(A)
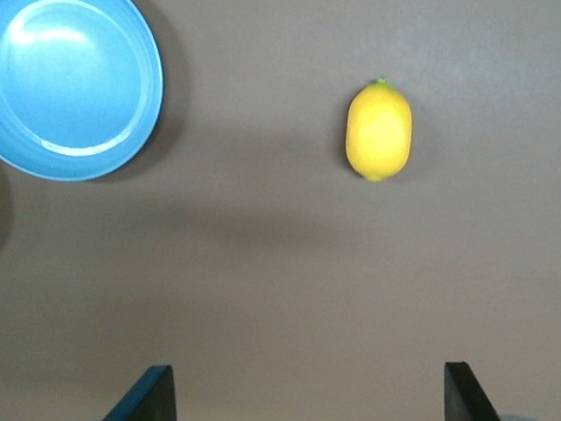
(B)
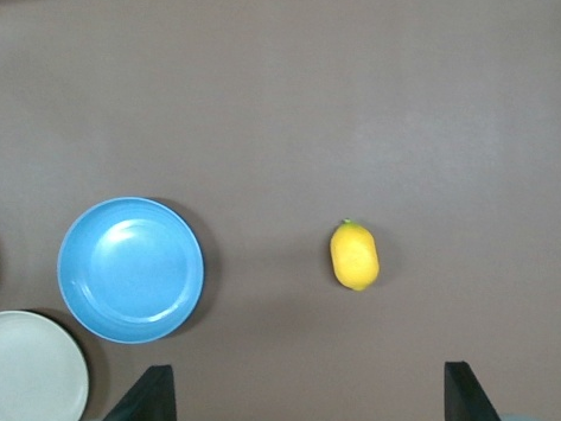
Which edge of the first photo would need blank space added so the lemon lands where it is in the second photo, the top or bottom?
top
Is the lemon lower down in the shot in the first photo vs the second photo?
no
